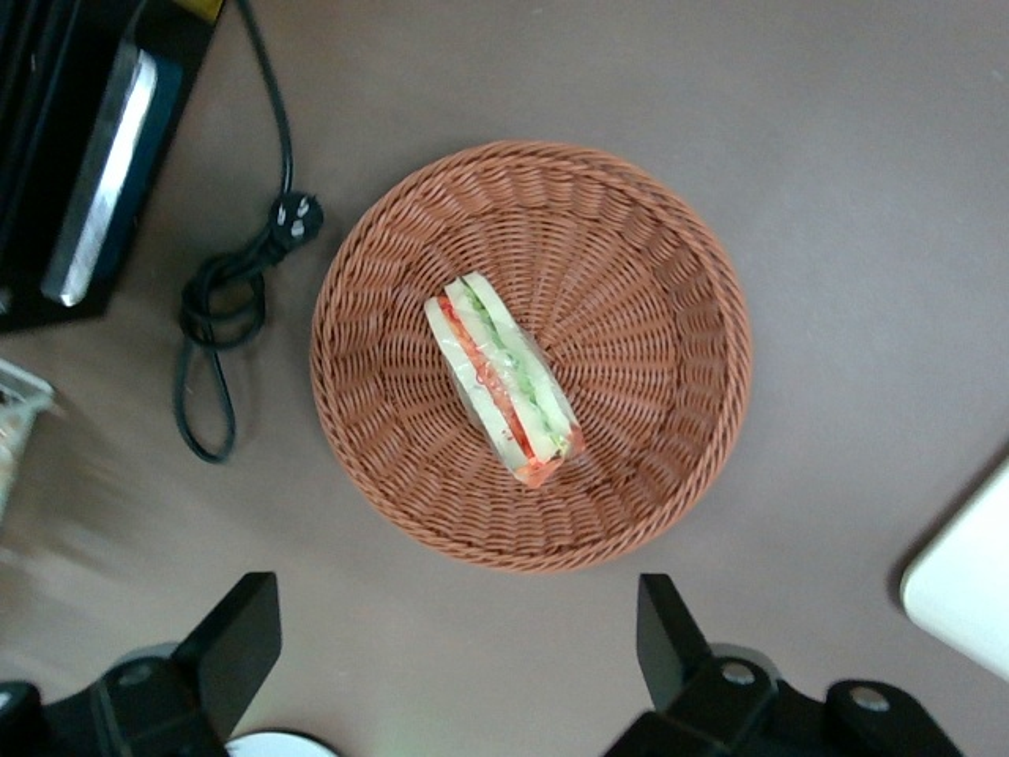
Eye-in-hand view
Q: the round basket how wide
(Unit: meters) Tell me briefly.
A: Just about 0.288 m.
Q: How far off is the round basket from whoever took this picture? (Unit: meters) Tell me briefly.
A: About 0.427 m from the camera.
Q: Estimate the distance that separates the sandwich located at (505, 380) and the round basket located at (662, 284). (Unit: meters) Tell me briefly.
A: roughly 0.142 m
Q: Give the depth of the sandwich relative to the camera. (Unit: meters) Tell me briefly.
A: 0.368 m, roughly.
